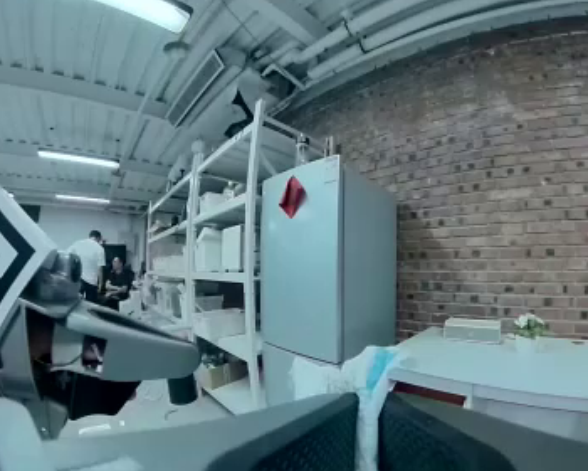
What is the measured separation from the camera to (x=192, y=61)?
2.143 m

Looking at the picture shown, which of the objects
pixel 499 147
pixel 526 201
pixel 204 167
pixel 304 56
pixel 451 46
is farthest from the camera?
pixel 204 167

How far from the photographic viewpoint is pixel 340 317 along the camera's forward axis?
0.927m

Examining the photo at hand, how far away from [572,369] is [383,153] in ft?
4.796

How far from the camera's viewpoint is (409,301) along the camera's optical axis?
1261 mm

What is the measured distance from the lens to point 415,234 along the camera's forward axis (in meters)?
1.278

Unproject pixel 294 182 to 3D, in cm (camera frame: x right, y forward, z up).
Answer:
(0.0, 113.6, 23.2)

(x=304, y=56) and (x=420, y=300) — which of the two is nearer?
(x=420, y=300)

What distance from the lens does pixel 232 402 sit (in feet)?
4.786

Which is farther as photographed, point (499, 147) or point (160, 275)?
point (160, 275)

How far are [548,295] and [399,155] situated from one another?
111.8 centimetres

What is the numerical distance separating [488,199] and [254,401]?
5.212 ft

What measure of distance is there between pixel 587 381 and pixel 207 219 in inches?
82.86

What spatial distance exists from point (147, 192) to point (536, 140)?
20.544 feet

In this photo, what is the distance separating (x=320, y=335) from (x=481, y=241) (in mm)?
885

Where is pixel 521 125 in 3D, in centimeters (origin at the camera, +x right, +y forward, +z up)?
(105.0, 88.1, 59.4)

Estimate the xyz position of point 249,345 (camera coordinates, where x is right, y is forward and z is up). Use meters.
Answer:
(-0.246, 1.251, -0.549)

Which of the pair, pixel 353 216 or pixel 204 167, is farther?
pixel 204 167

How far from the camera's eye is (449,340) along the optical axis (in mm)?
869

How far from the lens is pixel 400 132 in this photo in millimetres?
1424

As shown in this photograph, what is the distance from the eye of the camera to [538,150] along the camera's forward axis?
2.668 ft

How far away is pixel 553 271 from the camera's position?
71.7 cm

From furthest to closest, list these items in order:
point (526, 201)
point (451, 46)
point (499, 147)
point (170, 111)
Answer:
point (170, 111)
point (451, 46)
point (499, 147)
point (526, 201)
